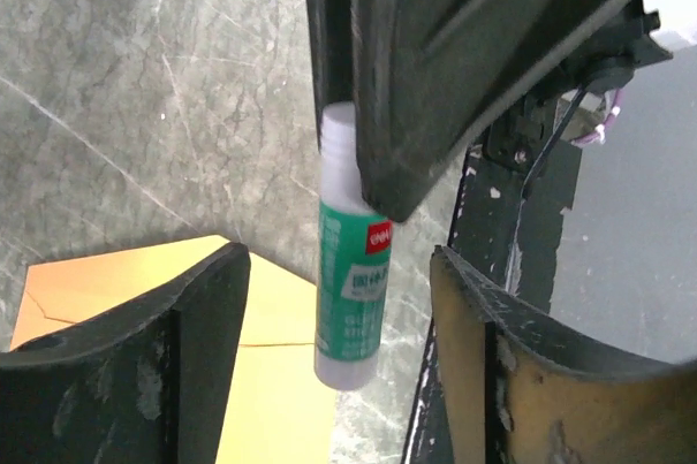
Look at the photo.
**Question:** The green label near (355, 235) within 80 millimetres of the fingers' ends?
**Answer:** Yes

